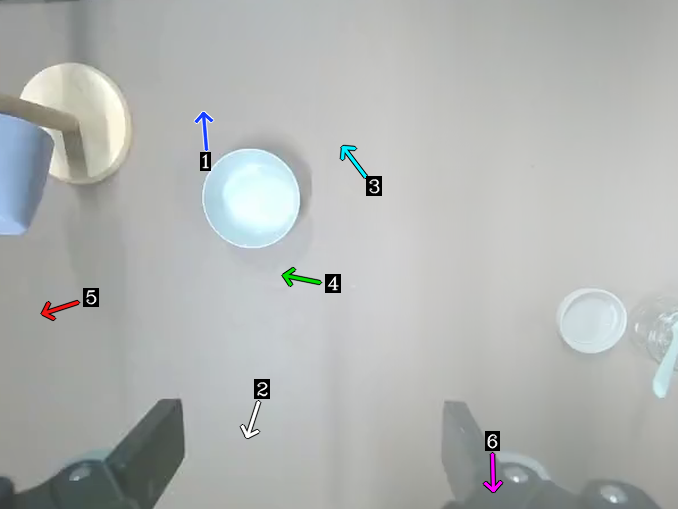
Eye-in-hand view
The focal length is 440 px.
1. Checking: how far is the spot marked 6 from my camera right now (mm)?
89mm
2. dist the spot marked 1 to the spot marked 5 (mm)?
360mm
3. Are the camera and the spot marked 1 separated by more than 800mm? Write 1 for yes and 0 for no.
0
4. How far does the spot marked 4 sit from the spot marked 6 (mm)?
512mm
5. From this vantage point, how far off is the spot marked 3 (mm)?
566mm
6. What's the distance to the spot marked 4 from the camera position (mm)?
589mm
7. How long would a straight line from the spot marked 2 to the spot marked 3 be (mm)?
422mm
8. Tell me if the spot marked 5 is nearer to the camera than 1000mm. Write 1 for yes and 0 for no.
1
